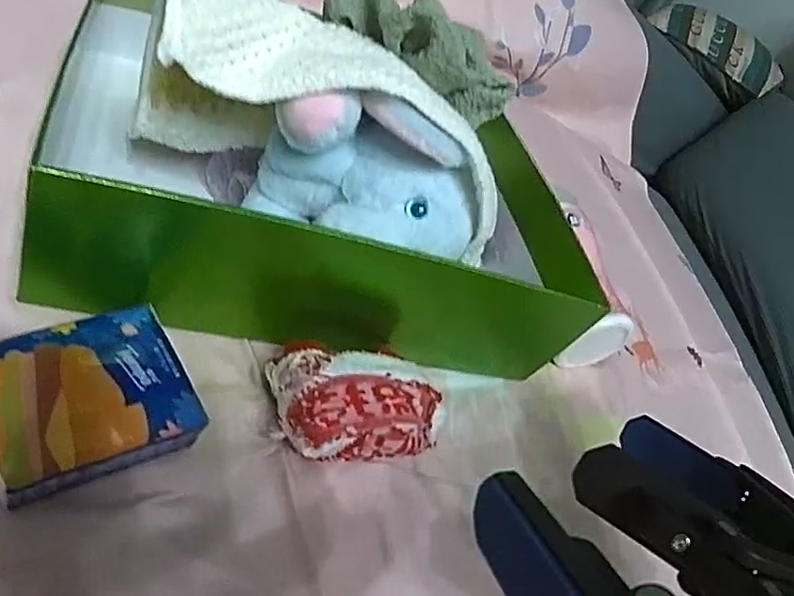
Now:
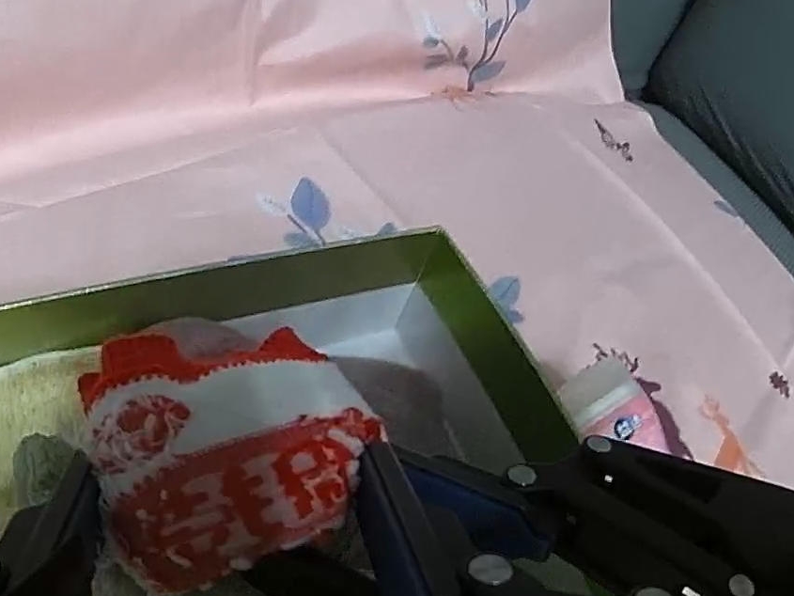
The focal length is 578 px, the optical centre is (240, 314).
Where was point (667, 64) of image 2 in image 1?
[676, 164]
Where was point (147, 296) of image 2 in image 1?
hidden
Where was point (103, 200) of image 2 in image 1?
hidden
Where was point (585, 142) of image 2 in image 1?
[588, 161]
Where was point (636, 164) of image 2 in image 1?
[623, 194]
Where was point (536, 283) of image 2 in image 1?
hidden
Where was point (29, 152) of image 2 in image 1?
out of view
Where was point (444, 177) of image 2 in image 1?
hidden
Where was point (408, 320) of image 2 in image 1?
hidden
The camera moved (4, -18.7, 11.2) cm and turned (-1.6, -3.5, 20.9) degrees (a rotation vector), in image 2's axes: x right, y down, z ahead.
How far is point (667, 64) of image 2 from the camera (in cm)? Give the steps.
In image 1: (676, 164)
Lens distortion: too large to triangulate
Depth ≈ 60.8 cm
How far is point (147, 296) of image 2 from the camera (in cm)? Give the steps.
In image 1: hidden, so can't triangulate
Depth ≈ 20.5 cm
